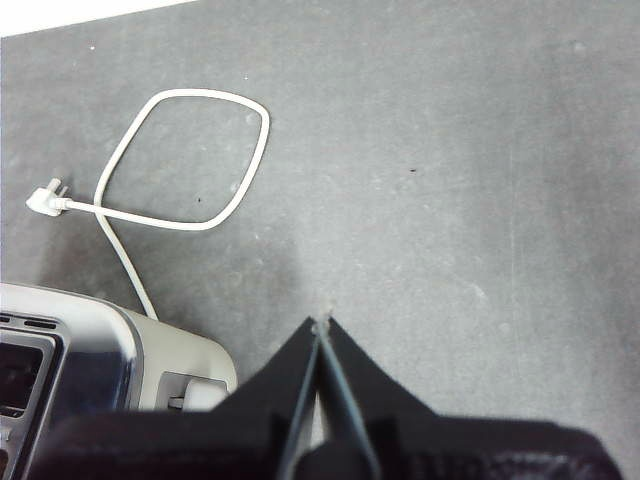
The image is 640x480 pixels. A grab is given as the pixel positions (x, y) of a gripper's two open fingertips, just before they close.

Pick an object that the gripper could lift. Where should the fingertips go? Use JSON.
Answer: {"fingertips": [[77, 220], [85, 194]]}

